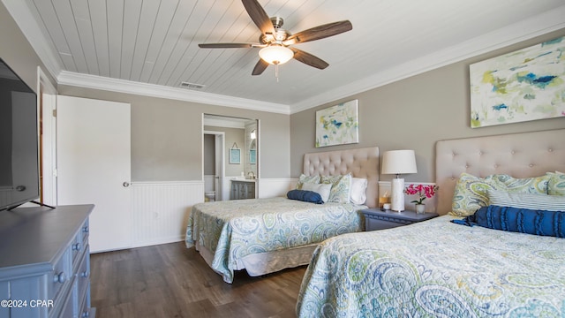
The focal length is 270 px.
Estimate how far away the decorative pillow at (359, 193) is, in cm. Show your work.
Edge pixels: (359, 177), (358, 205)
Physical size ≈ 37.5 cm
Size in the image = sqrt((359 - 358)^2 + (205 - 177)^2) = 28 px
Depth = focal length * physical size / size in the image = 270 * 37.5 / 28 = 361.6 cm
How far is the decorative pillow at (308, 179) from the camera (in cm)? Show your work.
Edge pixels: (297, 181), (320, 181)
Physical size ≈ 36.6 cm
Size in the image = 320 - 297 = 23 px
Depth = focal length * physical size / size in the image = 270 * 36.6 / 23 = 429.7 cm
